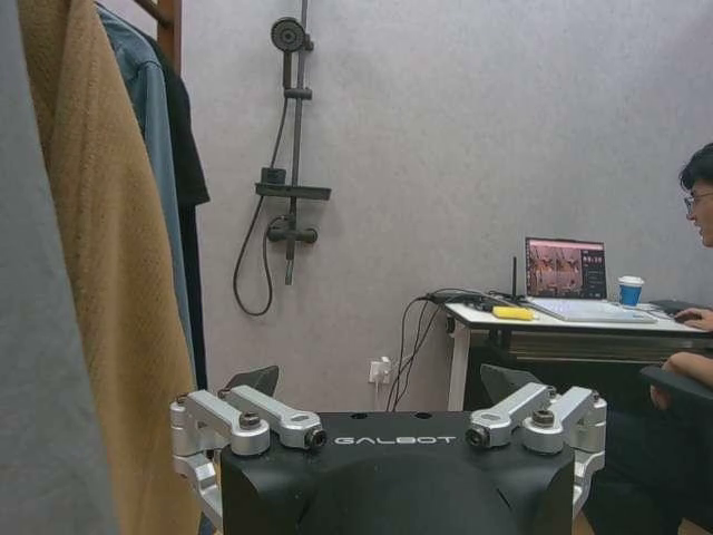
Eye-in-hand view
Estimate the camera's range to the garment at <192, 168>. [m]
0.59 m

Between the spot at pixel <419, 29> and the garment at <192, 168>, how far is it in m?
1.43 m

Which would the camera see as farther away: the spot at pixel <72, 281> or the spot at pixel <674, 242>?
The spot at pixel <674, 242>

How far are the spot at pixel <648, 205> and the spot at pixel <289, 202> from each other in m?
1.52 m

Guess how far the spot at pixel <419, 29> is from the lens. [m]
1.69 m

What is the true 3D distance from the spot at pixel <574, 38> to the spot at pixel <72, 281> in m?
2.02 m

